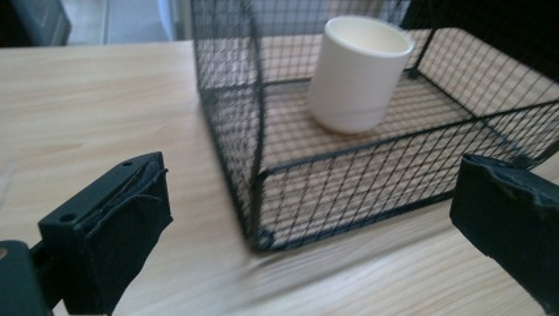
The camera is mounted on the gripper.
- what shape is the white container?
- Roughly cylindrical, with a round rim
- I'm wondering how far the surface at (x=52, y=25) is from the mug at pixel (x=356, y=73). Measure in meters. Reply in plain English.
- It's about 1.552 m.
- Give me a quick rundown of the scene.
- A black wire basket sits on a light wood-look surface with a plain off-white cup-like container inside it. Two dark gripper fingers show at the left and right edges of the frame. The image is a bit blurry.
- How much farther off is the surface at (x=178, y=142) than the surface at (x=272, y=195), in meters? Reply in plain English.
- I'd say 0.039 m.
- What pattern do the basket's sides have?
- They're an open wire mesh forming a grid of small openings.
